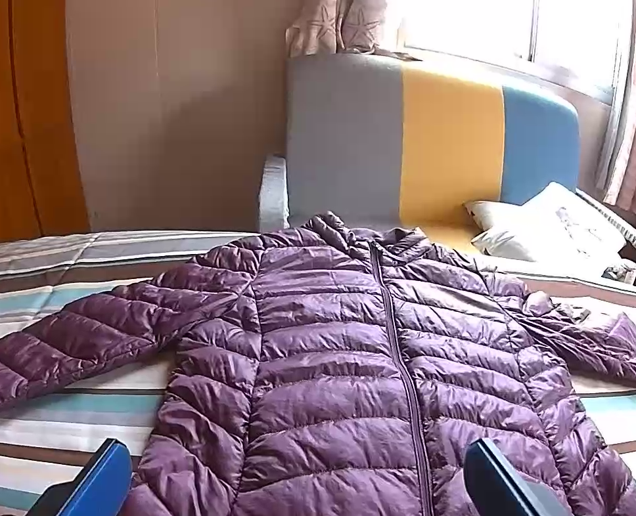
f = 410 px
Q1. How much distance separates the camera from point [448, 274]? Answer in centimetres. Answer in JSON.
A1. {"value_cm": 55.8}

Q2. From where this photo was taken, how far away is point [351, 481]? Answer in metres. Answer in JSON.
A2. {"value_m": 0.255}

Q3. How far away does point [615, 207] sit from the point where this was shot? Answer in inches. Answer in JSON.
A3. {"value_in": 58.1}

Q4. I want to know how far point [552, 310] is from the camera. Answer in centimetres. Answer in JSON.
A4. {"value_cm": 51.6}

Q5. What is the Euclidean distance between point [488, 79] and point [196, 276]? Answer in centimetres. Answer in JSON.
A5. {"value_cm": 126.2}

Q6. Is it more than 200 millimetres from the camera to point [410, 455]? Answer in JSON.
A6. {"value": true}

